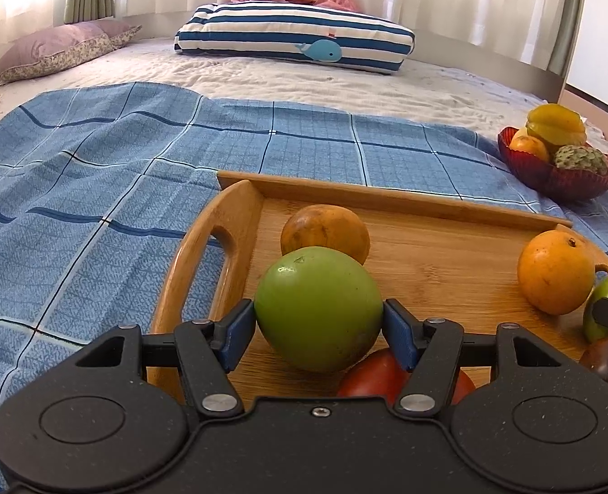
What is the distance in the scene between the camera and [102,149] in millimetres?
322

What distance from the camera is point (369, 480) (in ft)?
0.141

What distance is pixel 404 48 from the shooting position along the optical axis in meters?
0.813

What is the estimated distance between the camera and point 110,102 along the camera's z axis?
15.32 inches

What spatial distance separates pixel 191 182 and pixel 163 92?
8.84 inches

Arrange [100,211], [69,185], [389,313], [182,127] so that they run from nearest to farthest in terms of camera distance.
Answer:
[389,313] → [100,211] → [69,185] → [182,127]

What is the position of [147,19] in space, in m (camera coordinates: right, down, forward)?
(-0.749, -1.033, 1.182)

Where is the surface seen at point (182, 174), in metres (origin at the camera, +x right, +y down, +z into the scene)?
(-0.117, -0.067, 0.304)

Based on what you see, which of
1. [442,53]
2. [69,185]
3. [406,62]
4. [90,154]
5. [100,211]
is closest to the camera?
[100,211]

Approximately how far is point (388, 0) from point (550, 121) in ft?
3.777

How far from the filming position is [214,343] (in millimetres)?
99

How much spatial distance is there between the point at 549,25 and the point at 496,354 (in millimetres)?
1891

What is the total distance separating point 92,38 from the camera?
3.001 feet

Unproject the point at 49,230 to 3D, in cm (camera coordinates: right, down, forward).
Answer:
(-20.8, -0.9, 21.8)

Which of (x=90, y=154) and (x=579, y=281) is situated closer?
(x=579, y=281)

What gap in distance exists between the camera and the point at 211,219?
209 millimetres

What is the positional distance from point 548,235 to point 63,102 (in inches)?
24.78

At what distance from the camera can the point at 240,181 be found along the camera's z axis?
0.266m

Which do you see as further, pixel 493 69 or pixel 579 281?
pixel 493 69

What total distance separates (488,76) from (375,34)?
88.6 cm

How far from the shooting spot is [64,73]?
758 mm

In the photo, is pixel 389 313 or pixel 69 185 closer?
pixel 389 313

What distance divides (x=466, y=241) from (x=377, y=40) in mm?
786
